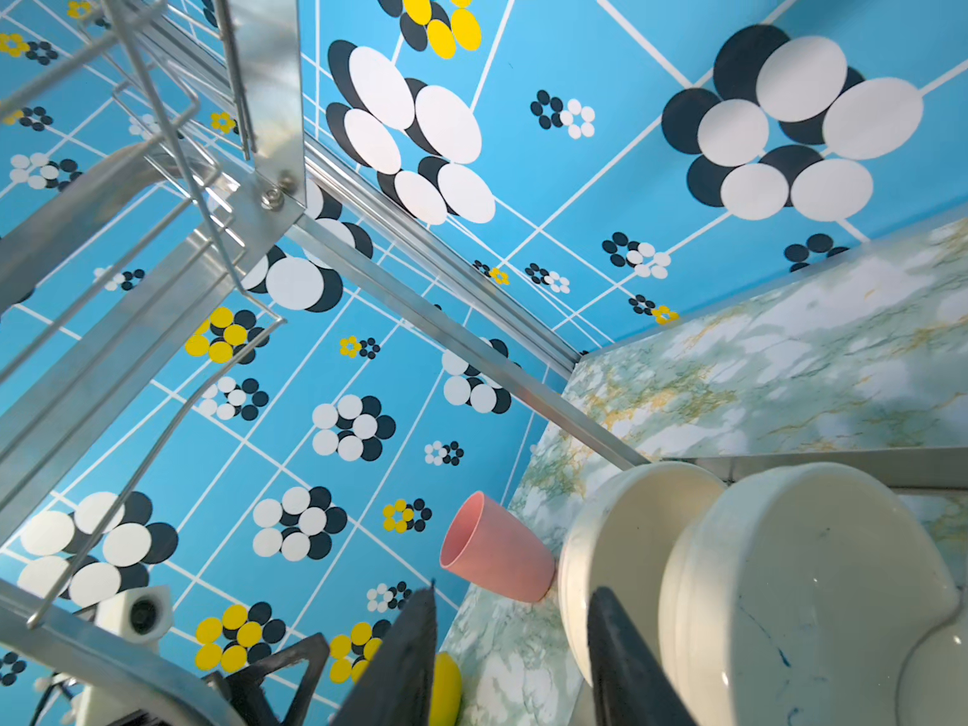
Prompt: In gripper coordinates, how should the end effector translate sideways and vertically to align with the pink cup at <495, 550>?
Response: left 0.6 centimeters; down 24.7 centimeters

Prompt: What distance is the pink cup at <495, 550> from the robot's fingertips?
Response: 34.3 centimeters

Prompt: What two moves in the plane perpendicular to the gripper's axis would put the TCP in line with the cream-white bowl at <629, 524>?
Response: right 5.9 centimeters; down 6.0 centimeters

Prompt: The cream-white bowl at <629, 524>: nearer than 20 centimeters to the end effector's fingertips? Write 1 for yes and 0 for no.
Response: 1

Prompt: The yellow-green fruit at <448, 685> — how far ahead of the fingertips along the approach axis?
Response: 19.8 centimeters

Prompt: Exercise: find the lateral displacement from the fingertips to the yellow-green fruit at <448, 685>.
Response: left 5.6 centimeters

